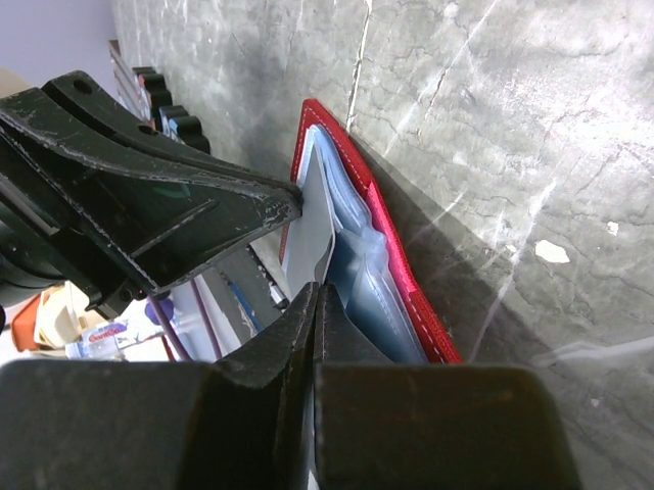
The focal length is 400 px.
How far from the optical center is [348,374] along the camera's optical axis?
3.3 cm

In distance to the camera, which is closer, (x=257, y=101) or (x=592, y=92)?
(x=592, y=92)

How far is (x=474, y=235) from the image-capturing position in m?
0.113

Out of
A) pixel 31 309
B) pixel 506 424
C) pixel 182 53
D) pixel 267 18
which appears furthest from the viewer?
pixel 31 309

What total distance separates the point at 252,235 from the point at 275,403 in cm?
13.9

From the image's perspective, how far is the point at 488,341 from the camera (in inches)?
4.70

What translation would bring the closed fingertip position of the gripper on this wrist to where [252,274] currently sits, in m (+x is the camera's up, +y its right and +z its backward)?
(-0.004, -0.054, -0.143)

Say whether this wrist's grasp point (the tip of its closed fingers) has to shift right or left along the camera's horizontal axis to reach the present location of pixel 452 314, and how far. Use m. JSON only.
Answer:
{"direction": "right", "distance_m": 0.043}

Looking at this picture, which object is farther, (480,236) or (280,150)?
(280,150)

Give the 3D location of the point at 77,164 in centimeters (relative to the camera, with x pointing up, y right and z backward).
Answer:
(3.4, -11.1, -17.1)

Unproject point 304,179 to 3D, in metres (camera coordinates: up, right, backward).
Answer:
(0.028, -0.013, -0.175)

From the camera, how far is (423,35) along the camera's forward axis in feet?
0.360

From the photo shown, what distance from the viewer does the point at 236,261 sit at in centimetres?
31.3

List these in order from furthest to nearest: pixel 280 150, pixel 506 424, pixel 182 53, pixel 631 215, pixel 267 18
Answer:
pixel 182 53 → pixel 280 150 → pixel 267 18 → pixel 631 215 → pixel 506 424

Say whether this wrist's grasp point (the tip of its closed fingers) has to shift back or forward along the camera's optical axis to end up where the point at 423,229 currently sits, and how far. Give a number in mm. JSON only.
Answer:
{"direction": "back", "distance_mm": 19}

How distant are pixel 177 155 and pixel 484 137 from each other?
133mm

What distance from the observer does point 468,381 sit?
33 mm

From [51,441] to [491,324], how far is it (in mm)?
111

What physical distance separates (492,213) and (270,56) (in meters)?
0.133

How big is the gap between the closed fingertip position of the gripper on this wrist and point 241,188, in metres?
0.059

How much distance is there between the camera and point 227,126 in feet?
0.846

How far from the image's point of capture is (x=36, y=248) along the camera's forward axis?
0.173m

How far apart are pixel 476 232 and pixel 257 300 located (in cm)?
21.5

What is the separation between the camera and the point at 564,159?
8.7cm

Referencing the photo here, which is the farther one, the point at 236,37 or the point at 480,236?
the point at 236,37

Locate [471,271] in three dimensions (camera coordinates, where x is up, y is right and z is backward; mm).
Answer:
(-8, 40, -118)

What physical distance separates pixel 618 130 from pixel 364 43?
0.083 metres
